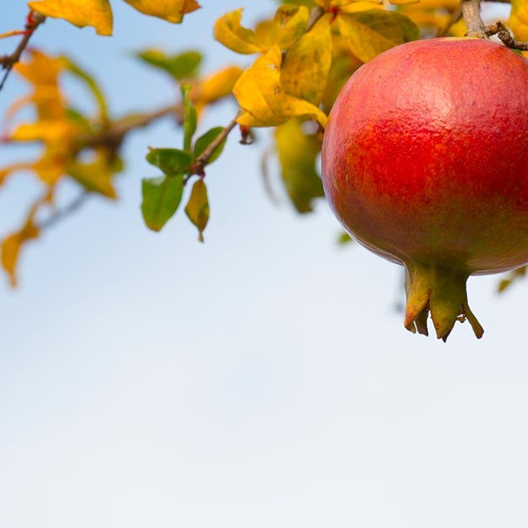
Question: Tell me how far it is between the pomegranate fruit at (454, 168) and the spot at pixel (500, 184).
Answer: 0.017m

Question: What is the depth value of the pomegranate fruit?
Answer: 0.663m

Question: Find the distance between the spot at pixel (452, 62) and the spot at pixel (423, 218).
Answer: 0.054m

